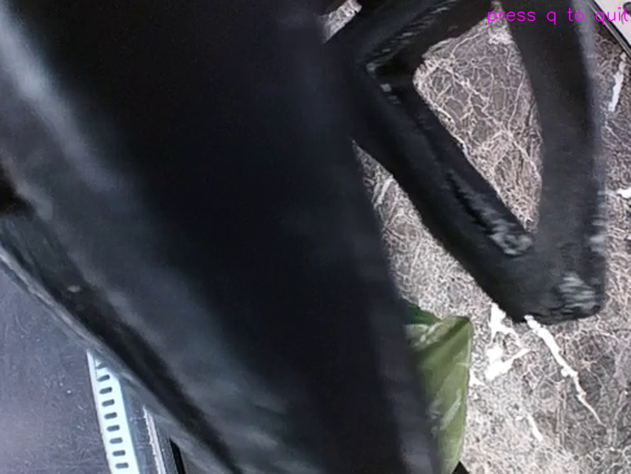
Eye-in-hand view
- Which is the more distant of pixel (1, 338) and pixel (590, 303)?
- Pixel (1, 338)
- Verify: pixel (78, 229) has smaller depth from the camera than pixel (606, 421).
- Yes
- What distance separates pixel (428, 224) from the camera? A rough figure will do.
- 8 centimeters
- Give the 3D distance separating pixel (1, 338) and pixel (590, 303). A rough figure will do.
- 56 centimeters
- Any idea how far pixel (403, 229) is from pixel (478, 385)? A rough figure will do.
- 10 centimeters
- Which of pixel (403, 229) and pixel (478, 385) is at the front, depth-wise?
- Pixel (478, 385)
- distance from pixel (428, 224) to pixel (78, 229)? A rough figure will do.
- 6 centimeters
